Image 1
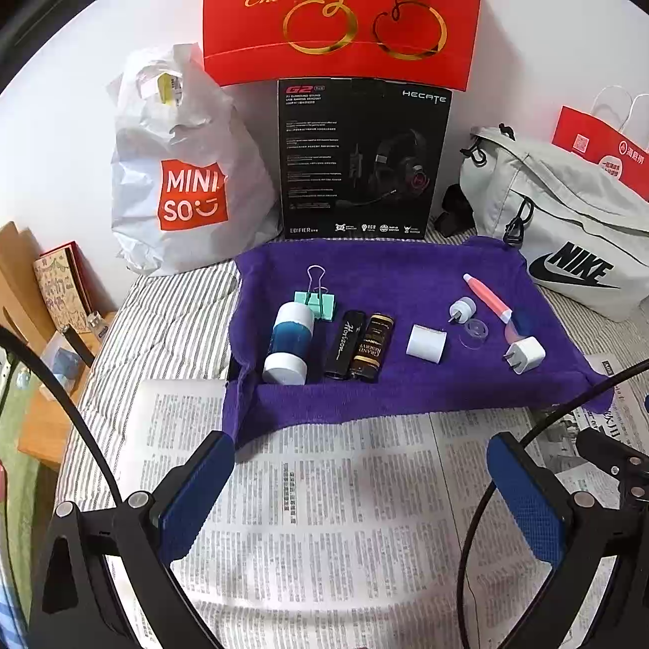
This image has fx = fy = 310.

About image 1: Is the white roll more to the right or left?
right
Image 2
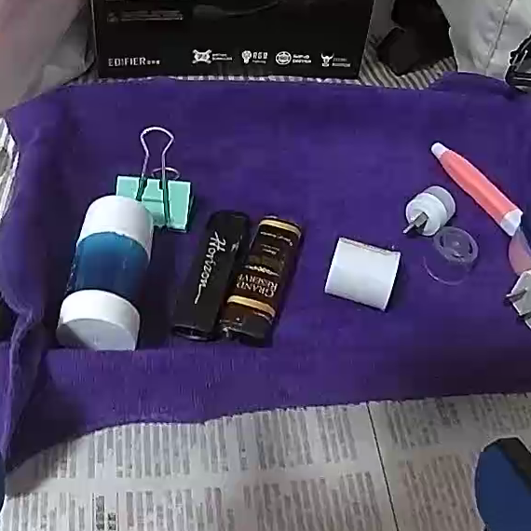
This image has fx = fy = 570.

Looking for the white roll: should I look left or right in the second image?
right
